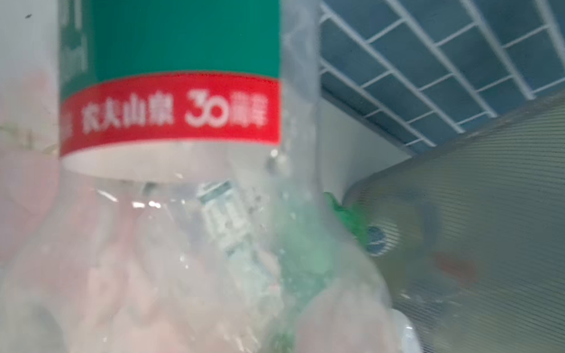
Which is closer to the camera if you compare the spot at (21, 227) and the spot at (455, 64)?

The spot at (21, 227).

Find out if the spot at (454, 258) is farther than 20 centimeters from the camera
True or false?

True.

From where this photo was taken, how far away is the spot at (407, 43)? [centimetres]

Approximately 48.5 centimeters.

i need the depth for the spot at (22, 231)
[centimetres]

Approximately 17.0 centimeters.

Farther one, the spot at (422, 329) or the spot at (374, 74)?

The spot at (374, 74).

Distance, the spot at (21, 227) to the spot at (454, 258)? [centimetres]

Approximately 32.1 centimeters.

